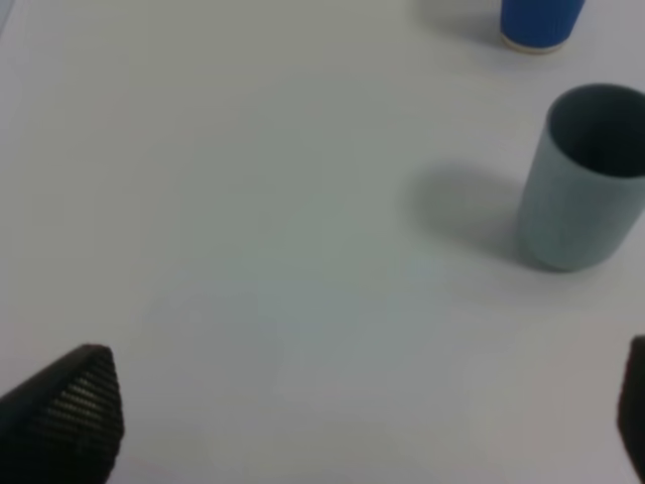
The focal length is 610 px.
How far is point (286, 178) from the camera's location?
1.632 ft

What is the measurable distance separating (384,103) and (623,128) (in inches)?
8.57

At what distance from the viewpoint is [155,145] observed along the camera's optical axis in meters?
0.538

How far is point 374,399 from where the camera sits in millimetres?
371

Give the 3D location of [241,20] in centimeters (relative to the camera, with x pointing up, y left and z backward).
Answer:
(22.9, 8.4, -64.9)

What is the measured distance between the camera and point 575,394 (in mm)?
362

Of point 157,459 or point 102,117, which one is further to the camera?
point 102,117

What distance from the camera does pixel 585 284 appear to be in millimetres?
409

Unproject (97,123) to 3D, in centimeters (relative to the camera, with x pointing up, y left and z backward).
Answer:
(10.5, 20.5, -56.4)

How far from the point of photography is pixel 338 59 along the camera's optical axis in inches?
23.25

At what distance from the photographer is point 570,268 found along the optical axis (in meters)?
0.413

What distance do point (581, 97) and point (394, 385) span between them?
0.207 meters

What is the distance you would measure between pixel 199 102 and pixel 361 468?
0.366 meters

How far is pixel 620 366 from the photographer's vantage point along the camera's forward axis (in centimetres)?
37.0

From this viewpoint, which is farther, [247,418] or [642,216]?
[642,216]

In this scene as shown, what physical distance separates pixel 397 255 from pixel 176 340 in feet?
0.535

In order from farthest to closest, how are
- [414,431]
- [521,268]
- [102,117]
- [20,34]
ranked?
[20,34] → [102,117] → [521,268] → [414,431]

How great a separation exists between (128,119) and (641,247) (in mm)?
435

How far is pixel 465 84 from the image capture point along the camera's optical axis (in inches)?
21.70

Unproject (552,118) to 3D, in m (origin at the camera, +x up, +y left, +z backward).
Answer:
(0.072, -0.138, -0.370)

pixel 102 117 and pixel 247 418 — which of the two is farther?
pixel 102 117

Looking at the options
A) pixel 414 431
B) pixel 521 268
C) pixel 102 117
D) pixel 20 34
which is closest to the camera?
pixel 414 431

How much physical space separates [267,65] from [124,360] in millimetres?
323
